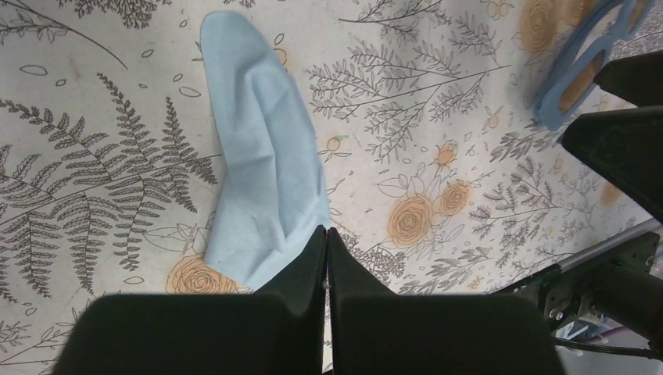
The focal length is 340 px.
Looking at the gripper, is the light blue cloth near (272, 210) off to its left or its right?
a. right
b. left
b
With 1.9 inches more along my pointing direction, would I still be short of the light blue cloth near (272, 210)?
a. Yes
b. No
b
